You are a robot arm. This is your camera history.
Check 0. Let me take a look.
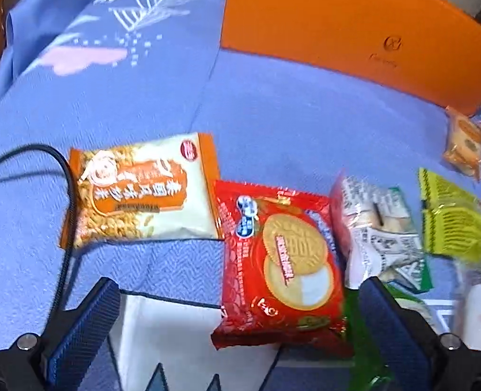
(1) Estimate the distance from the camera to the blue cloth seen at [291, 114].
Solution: 209 mm
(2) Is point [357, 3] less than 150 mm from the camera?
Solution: no
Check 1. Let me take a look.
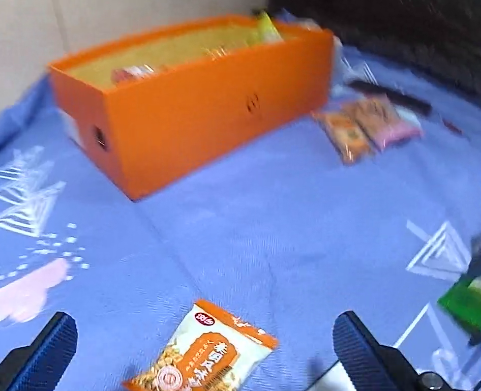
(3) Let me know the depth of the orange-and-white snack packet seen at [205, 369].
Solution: 161 mm
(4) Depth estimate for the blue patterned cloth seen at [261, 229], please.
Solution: 265 mm
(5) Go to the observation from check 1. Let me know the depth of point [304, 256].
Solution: 243 mm
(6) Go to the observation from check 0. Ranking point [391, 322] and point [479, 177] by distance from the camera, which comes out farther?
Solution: point [479, 177]
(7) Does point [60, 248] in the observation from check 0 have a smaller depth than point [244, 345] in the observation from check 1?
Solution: yes
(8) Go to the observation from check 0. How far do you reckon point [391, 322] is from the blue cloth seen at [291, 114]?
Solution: 164 mm
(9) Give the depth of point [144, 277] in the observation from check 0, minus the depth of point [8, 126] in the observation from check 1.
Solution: -281 mm
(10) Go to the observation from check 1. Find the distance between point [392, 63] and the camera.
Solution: 593 mm
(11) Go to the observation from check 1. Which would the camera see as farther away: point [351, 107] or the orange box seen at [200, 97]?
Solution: point [351, 107]
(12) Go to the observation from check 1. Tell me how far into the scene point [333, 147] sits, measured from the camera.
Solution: 370 mm
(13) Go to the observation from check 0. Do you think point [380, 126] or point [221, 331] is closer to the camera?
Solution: point [221, 331]
